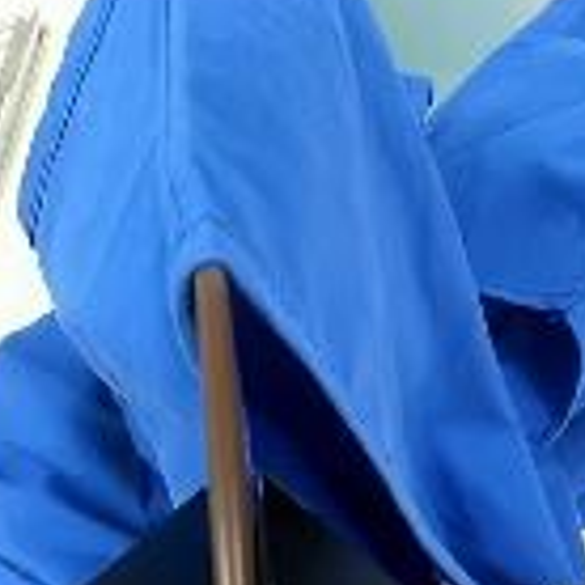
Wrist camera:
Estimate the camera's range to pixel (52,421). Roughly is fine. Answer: Looks like 16 in.
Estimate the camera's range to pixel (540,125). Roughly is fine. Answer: Looks like 14 in.
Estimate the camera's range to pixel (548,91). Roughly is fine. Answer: Looks like 15 in.
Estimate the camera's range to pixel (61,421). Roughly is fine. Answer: Looks like 16 in.
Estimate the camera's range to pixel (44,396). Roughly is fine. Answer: Looks like 16 in.
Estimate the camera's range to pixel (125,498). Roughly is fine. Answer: Looks like 15 in.
